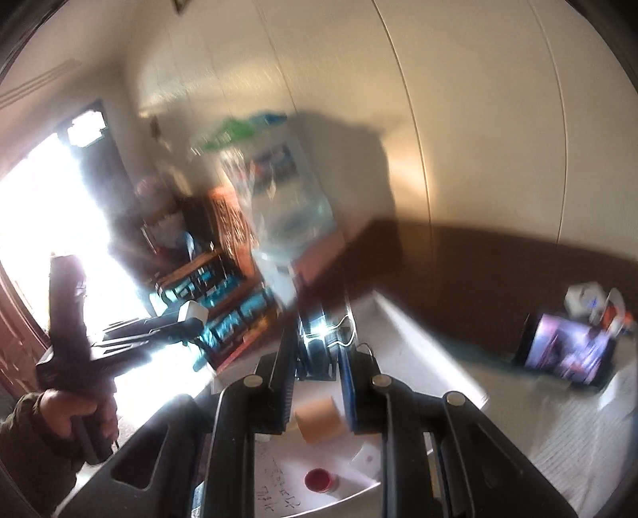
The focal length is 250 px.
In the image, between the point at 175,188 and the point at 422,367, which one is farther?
the point at 175,188

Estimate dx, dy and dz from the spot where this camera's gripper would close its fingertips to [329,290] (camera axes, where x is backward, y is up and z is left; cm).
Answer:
(-37.2, -0.7, -2.4)

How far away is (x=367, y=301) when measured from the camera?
1.289 feet

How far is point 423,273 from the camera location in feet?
1.480

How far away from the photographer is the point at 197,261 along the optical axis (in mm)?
1454

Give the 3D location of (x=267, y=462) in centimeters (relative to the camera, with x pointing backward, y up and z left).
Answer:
(-24.0, -24.7, 6.3)

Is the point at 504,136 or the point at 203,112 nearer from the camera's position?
the point at 504,136

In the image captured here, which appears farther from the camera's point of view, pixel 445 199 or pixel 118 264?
pixel 118 264

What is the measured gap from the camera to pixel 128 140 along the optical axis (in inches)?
70.35

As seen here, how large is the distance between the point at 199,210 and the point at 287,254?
3.687 feet

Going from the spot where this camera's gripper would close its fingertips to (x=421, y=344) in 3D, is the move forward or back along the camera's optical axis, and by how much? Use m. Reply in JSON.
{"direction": "forward", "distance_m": 0.174}

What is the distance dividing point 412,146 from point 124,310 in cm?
281.5

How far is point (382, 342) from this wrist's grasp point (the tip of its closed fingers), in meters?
0.258

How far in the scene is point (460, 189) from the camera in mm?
528

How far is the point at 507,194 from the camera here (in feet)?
1.445

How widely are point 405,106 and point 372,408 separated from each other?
2.123 feet

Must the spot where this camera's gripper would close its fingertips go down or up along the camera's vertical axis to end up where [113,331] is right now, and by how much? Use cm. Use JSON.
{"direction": "down", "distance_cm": 2.6}

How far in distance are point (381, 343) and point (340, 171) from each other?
583 mm

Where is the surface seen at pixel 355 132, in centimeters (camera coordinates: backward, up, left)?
(-62.9, 39.6, -11.1)

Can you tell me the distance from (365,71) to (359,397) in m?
0.700

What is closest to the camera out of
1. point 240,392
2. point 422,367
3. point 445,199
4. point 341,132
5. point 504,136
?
point 240,392

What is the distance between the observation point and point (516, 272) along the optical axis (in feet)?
1.169

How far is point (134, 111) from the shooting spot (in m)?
1.675

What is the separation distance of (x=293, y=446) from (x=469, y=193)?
0.647m

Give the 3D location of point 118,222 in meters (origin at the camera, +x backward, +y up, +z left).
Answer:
(-1.908, 0.488, 2.069)

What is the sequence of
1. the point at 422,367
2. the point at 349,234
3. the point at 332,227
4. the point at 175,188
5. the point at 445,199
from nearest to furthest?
1. the point at 422,367
2. the point at 445,199
3. the point at 332,227
4. the point at 349,234
5. the point at 175,188

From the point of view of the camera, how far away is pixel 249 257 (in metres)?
1.271
